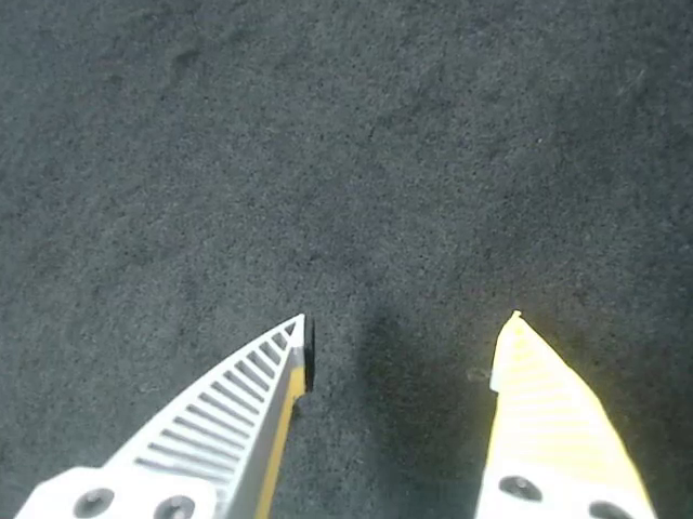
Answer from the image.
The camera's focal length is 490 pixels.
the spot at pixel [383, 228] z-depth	0.143 m
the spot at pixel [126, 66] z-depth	0.163 m
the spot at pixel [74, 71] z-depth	0.167 m
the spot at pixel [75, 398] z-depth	0.155 m
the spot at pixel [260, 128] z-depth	0.153 m
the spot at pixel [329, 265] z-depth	0.144 m
